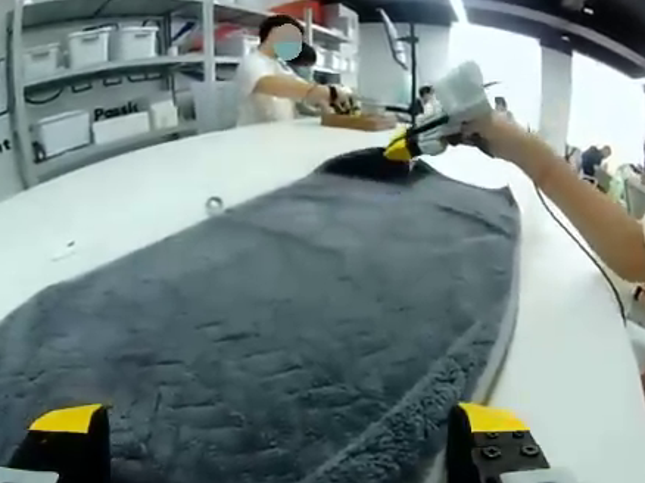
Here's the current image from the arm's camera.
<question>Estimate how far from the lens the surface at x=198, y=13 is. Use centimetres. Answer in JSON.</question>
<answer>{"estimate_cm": 220.6}</answer>
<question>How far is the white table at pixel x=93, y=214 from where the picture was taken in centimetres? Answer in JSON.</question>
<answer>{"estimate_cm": 36.8}</answer>
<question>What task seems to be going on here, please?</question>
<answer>Someone seems to be using hand-held grippers to handle the fabric, perhaps to fold or spread it.</answer>
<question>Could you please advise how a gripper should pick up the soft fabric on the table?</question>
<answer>Gently pinch an edge or corner.</answer>
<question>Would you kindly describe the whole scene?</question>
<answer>A dark grey, fluffy piece of fabric is spread across a large white table, with black and yellow gripper jaws at the bottom of the view. On the right, an arm holds a similar yellow-tipped device at the far end of the fabric. Behind the table are a person in a white top, shelves with white bins, and more people near bright windows.</answer>
